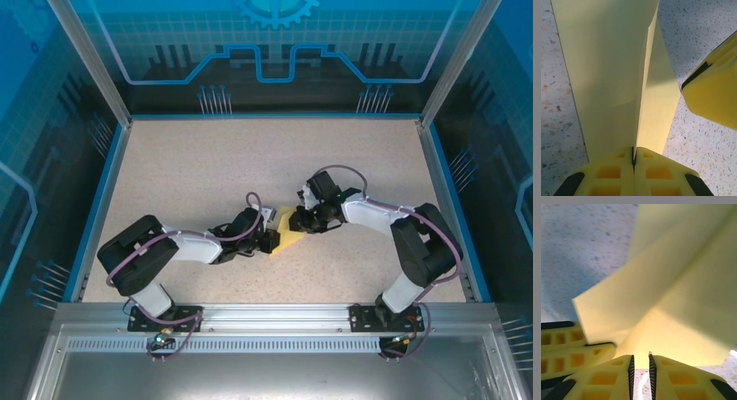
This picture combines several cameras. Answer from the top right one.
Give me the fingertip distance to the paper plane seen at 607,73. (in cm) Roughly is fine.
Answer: roughly 6 centimeters
